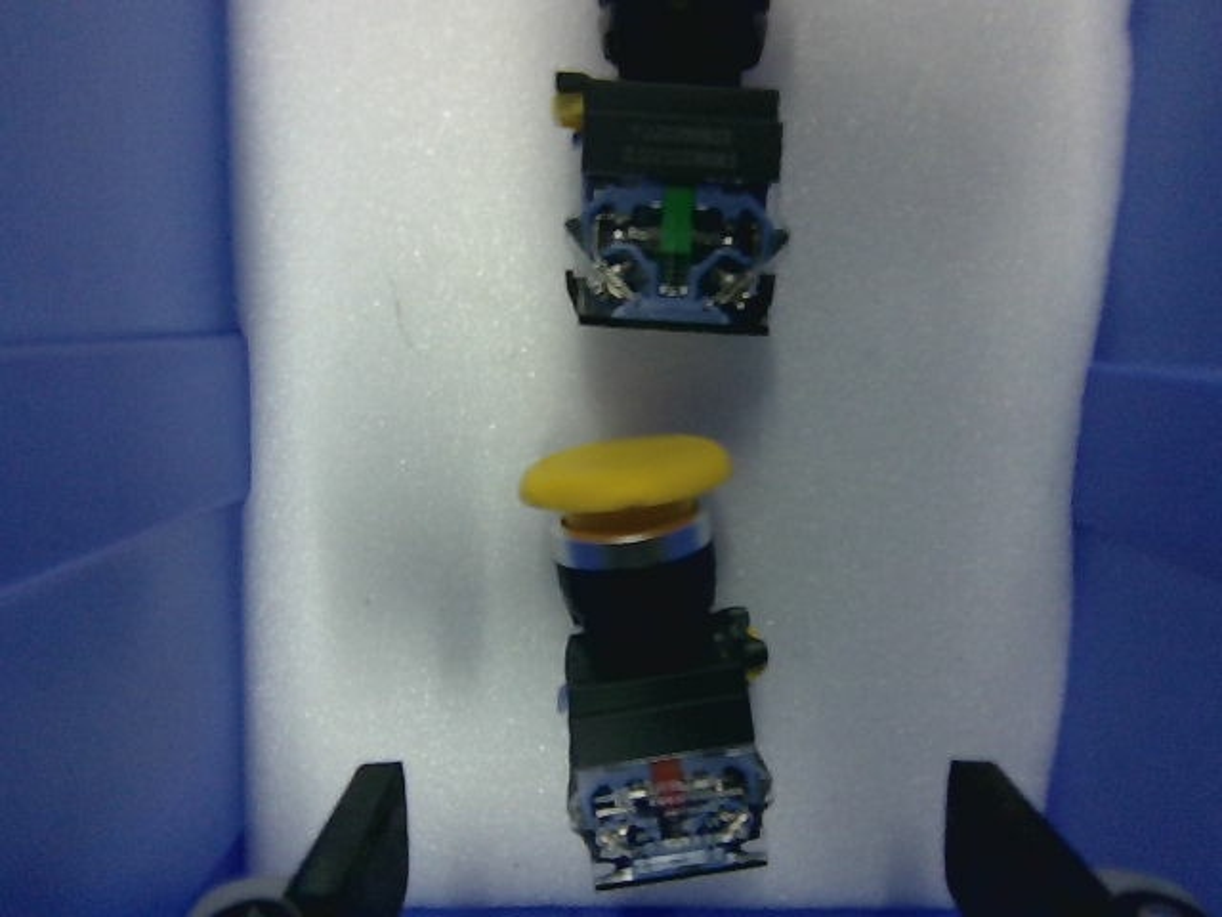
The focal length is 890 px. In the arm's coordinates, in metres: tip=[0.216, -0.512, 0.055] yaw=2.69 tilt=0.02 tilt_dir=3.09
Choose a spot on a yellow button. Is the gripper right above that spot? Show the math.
Yellow button: pixel (613, 476)
Going straight down, the gripper lands at: (684, 779)
Offset right in the picture ~ -0.011 m
Offset up in the picture ~ 0.056 m
Picture right, in the arm's axes = (cos(yaw), sin(yaw)) = (cos(2.69), sin(2.69)) = (-0.900, 0.436)
Picture up, in the arm's axes = (-sin(yaw), cos(yaw)) = (-0.436, -0.900)
Move = offset right * picture right + offset up * picture up = -0.011 * (-0.900, 0.436) + 0.056 * (-0.436, -0.900) = (-0.015, -0.055) m
Goal = tip + move = (0.216, -0.512) + (-0.015, -0.055) = (0.201, -0.567) m
Length of the move = sqrt((-0.015)**2 + (-0.055)**2) = 0.057 m
Lined up (within 0.02 m)? 0.057 >= 0.02, so no
